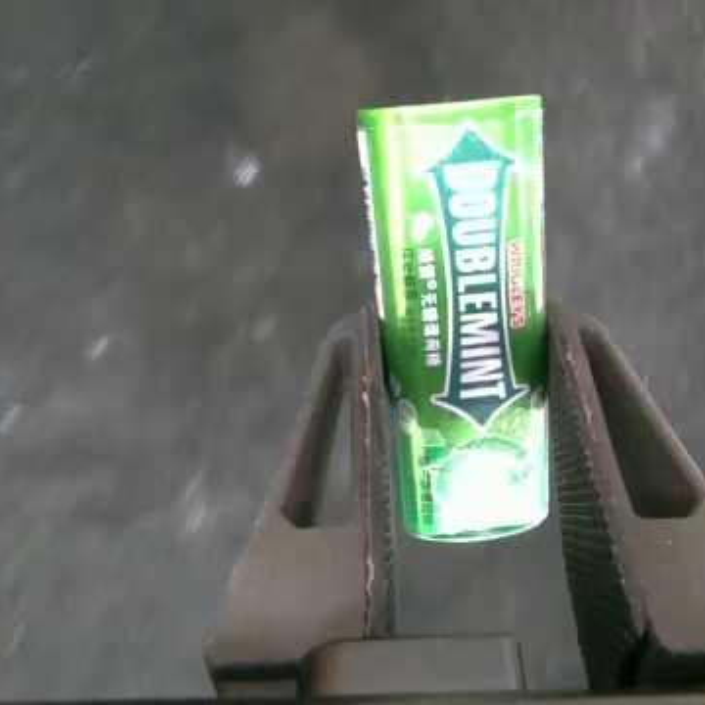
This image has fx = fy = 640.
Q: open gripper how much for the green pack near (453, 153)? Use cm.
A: I'd estimate 3 cm.
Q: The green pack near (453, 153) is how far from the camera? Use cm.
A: 10 cm or so.
